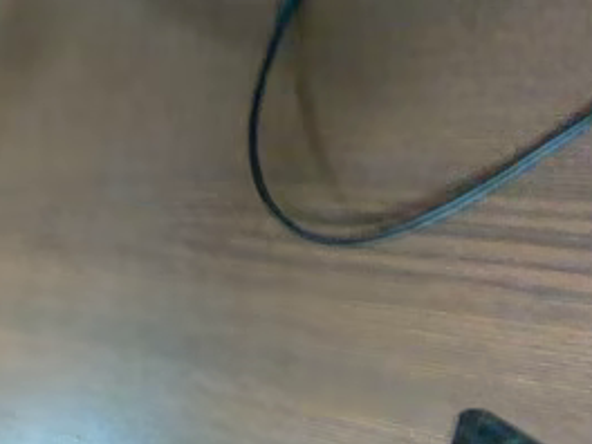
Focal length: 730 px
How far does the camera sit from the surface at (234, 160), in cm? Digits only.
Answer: 38.1
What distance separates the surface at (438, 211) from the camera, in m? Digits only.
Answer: 0.326
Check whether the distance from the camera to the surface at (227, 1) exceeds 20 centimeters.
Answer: yes
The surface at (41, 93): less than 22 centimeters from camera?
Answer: no
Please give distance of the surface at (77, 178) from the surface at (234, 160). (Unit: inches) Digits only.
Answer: 4.6
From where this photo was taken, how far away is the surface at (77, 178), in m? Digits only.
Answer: 0.436
